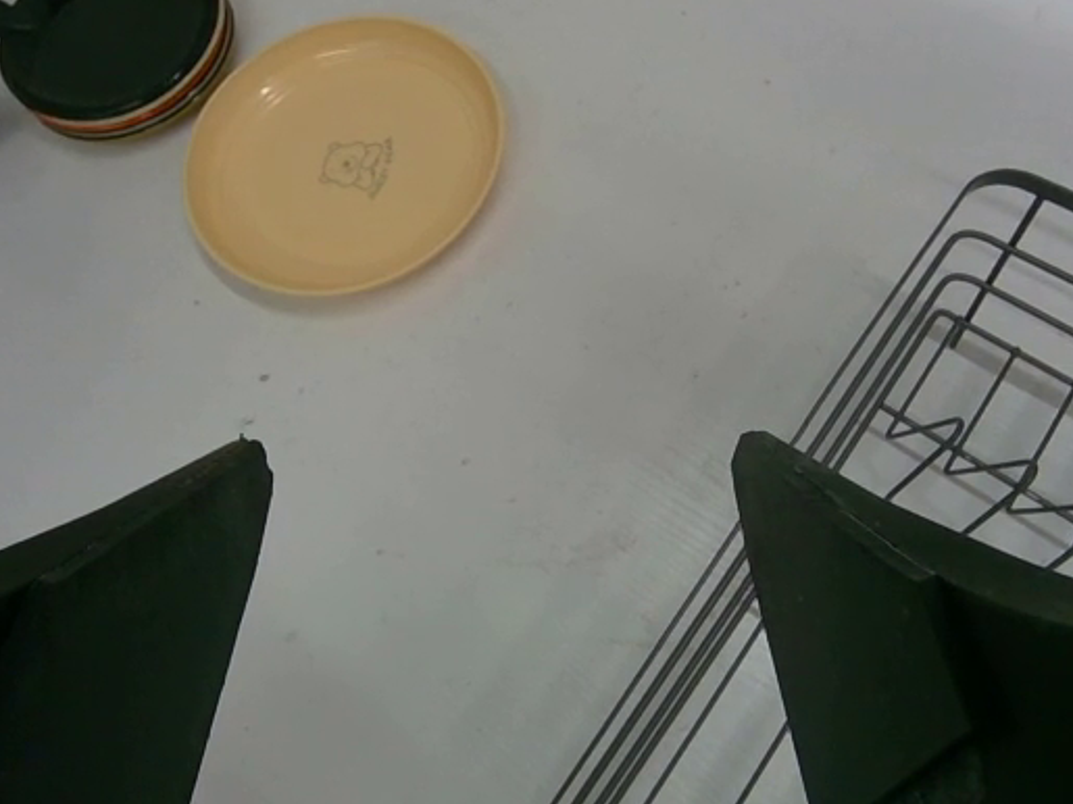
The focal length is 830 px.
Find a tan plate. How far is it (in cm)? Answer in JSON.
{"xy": [342, 159], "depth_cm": 51.8}
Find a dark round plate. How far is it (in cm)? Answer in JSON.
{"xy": [123, 13], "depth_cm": 56.7}
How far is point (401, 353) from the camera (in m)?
0.468
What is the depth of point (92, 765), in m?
0.090
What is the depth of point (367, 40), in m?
0.534
